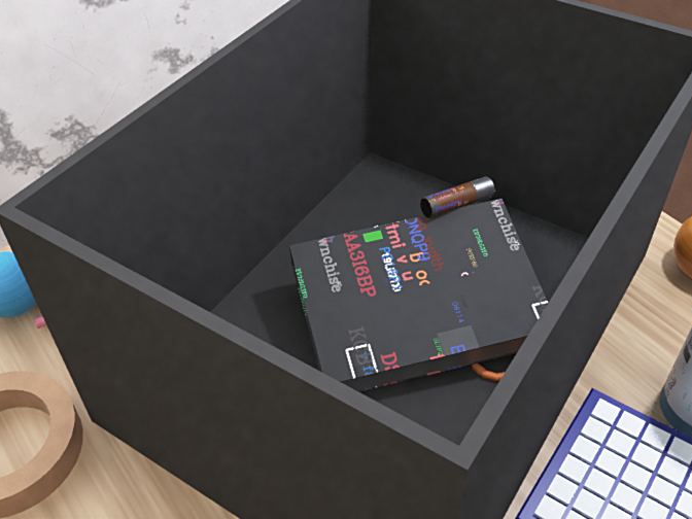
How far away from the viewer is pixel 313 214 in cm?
75.2

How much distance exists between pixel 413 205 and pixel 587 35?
23.3 centimetres

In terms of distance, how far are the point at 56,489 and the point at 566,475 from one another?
364 millimetres

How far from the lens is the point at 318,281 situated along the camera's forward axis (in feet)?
2.04

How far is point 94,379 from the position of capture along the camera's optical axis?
53.0cm

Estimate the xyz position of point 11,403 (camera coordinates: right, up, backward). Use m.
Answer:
(-0.260, -0.112, -0.604)

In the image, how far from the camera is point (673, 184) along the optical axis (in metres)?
2.16

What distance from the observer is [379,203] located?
76.2cm

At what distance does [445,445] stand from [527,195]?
445 mm

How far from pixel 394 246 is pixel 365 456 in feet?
0.95

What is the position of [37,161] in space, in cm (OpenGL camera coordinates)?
(-41.5, 13.2, -104.3)

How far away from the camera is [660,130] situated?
48.0cm

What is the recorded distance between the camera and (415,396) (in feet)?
1.99

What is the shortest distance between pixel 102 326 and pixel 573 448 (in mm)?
335

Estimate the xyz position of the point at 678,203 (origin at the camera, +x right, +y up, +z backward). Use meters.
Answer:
(0.901, 0.152, -2.107)

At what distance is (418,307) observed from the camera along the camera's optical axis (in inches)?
23.96

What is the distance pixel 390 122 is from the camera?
0.77 metres

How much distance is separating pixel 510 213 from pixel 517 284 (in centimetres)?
14.6
